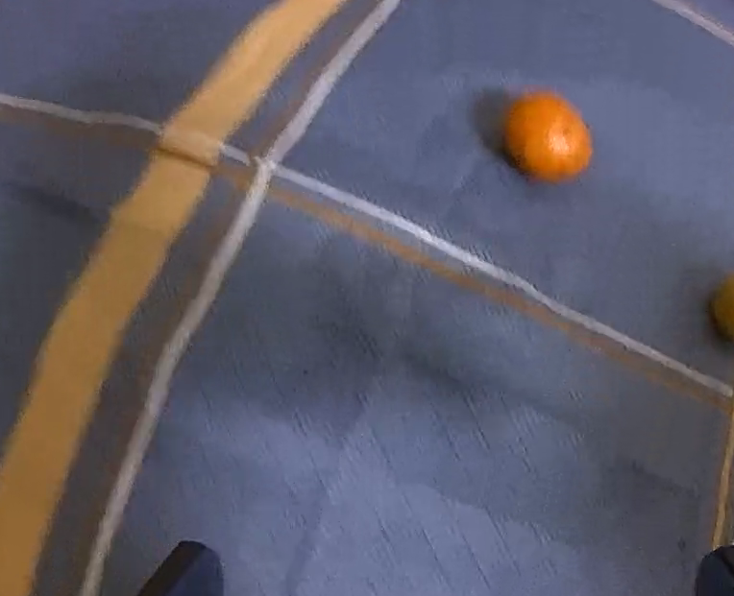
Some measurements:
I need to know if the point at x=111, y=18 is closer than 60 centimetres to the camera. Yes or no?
Yes.
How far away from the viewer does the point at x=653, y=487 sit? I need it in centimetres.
I'd say 16.8 centimetres.
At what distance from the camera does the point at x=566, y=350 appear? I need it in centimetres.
Depth: 18.6 centimetres.
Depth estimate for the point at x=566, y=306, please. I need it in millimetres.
Depth: 192 millimetres.
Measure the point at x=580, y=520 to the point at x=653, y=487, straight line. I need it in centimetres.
2.9 centimetres or so.
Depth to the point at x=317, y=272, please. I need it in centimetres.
I'd estimate 19.1 centimetres.
